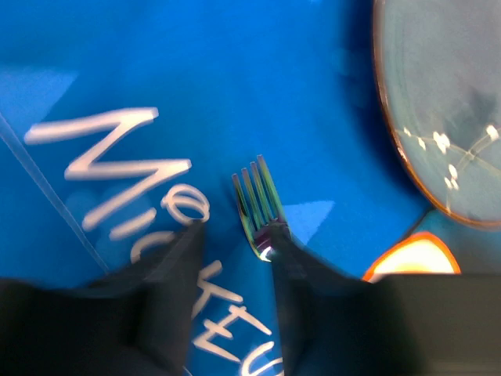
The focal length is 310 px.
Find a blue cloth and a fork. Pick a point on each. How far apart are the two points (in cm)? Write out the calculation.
Blue cloth: at (246, 80), depth ≈ 14.8 cm
Fork: at (267, 213), depth ≈ 15.4 cm
Difference in the image plane ≈ 6.6 cm
Depth difference = 15.4 − 14.8 = 0.6 cm
Distance = √(difference in the image plane² + depth difference²) = √(6.6² + 0.6²) = 6.6 cm
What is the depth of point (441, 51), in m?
0.192
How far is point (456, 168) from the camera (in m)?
0.199
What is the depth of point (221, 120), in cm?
14.4
